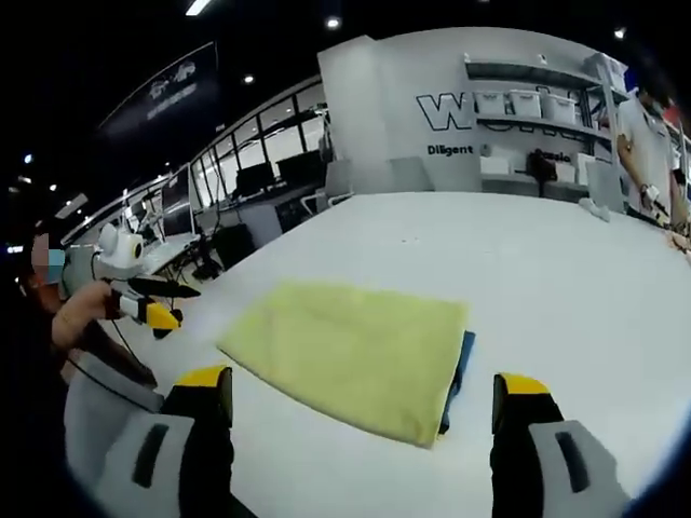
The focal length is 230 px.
the blue template at (462, 363) depth (from camera)	0.23 metres
which nearer the surface at (257, 203) vs the surface at (351, 434)	the surface at (351, 434)
straight-line distance the surface at (369, 355) to the blue template at (462, 363)	0.12 metres
farther from lens, the surface at (441, 175) or the surface at (403, 187)	the surface at (441, 175)
farther from lens, the surface at (311, 108) or the surface at (395, 175)	the surface at (311, 108)
range to the surface at (369, 355)	0.27 metres
